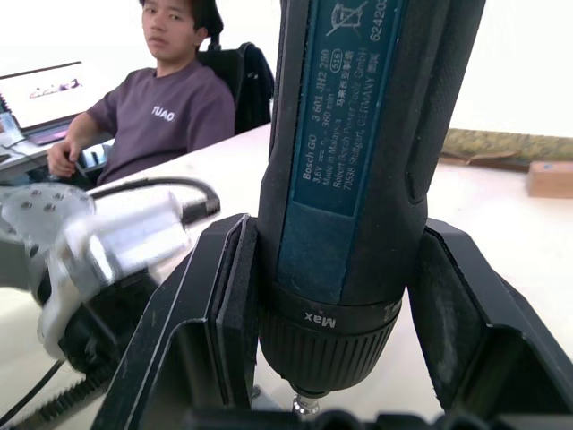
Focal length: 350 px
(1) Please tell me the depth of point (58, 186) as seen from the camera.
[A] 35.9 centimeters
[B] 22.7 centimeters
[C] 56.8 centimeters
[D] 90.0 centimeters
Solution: B
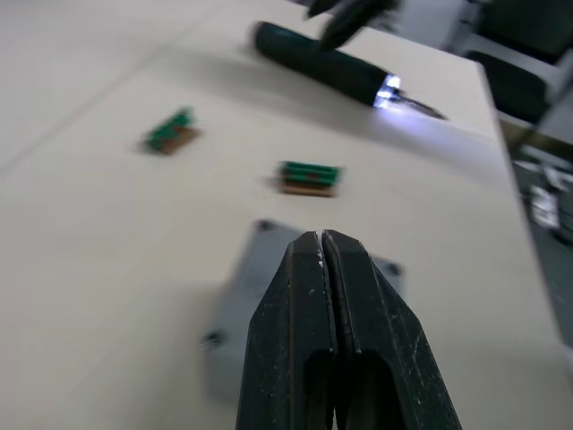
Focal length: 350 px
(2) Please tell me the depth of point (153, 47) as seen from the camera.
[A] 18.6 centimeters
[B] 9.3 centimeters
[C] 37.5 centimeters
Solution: C
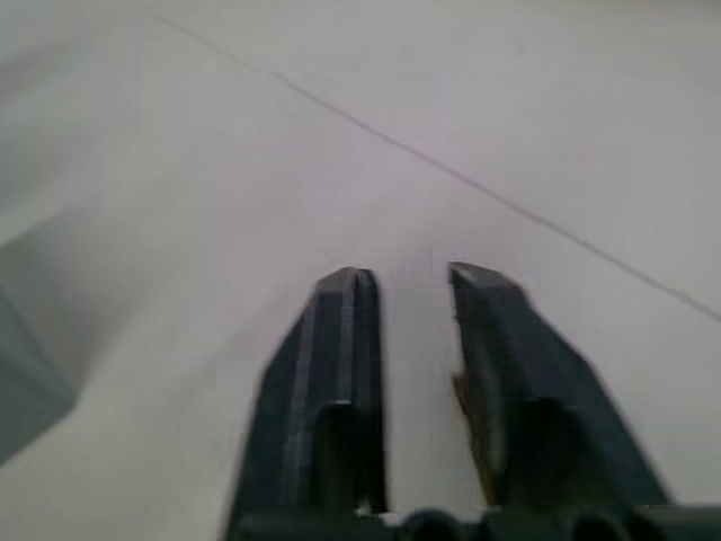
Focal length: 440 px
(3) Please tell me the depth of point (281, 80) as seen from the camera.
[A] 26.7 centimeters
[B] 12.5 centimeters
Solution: A
